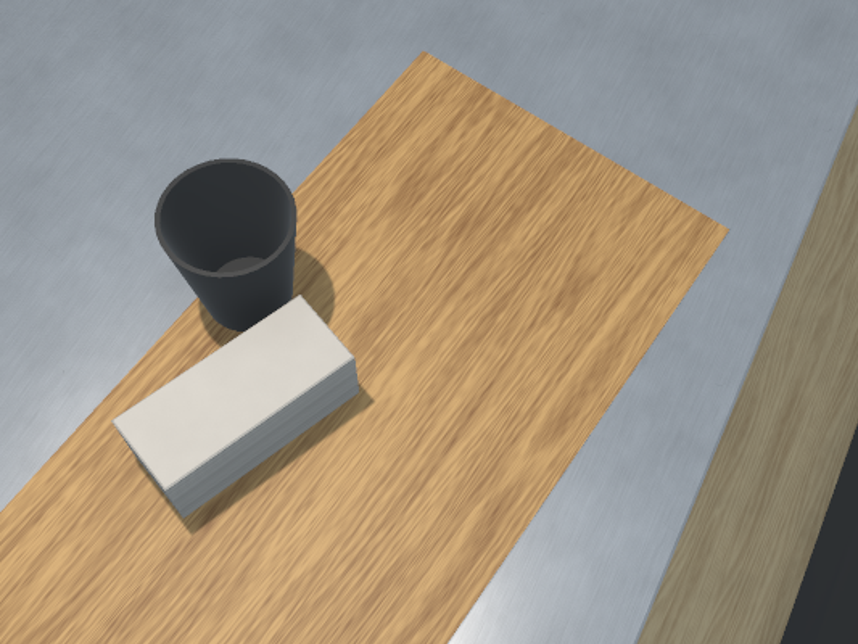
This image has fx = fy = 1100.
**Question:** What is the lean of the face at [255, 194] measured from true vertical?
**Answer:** 8°

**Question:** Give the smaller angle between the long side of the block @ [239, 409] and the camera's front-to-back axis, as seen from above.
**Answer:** 50°

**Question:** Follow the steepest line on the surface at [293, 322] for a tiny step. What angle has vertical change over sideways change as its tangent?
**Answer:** 0°

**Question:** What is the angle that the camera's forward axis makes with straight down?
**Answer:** 27°

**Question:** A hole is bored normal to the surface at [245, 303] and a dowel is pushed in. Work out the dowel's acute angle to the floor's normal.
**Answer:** 82°

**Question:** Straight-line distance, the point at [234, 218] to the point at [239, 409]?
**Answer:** 5 inches

